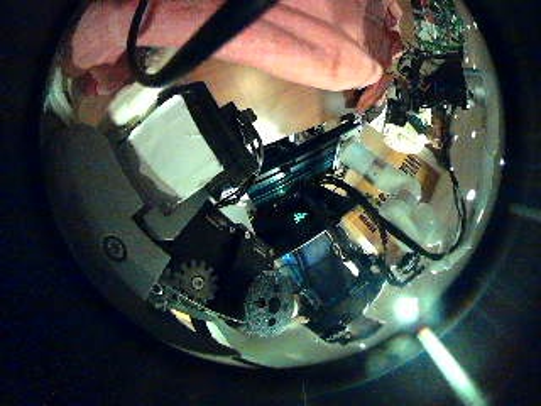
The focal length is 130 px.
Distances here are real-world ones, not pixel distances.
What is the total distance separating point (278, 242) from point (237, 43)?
1.577ft

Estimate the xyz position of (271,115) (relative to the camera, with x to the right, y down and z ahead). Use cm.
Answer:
(-0.1, -3.0, 18.0)

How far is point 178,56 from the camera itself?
9.5 centimetres

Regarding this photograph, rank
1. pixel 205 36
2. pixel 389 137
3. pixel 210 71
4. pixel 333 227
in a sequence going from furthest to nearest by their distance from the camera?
pixel 389 137 → pixel 333 227 → pixel 210 71 → pixel 205 36

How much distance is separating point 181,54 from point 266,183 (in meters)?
0.330

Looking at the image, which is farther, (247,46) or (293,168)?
(293,168)

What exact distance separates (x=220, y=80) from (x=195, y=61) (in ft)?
0.112

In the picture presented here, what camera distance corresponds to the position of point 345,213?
0.335 m

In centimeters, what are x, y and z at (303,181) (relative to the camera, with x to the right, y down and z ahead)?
(10.9, 15.7, 42.6)

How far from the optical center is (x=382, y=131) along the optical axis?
84.1 centimetres

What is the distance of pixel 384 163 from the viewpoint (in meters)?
0.313

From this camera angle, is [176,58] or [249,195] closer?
[176,58]

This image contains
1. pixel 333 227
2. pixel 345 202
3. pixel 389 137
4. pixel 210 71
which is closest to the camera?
pixel 210 71

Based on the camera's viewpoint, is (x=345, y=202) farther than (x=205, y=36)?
Yes

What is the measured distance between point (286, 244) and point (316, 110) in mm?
385

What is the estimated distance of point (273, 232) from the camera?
379 mm

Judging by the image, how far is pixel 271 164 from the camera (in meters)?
0.331

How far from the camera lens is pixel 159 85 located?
0.324ft

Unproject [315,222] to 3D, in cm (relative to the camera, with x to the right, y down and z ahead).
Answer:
(14.1, 28.1, 35.9)

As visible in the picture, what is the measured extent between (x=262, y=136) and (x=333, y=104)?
15.0 cm

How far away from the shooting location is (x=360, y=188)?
149.81 inches

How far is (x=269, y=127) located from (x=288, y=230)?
37.8 cm

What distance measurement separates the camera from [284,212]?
456 millimetres
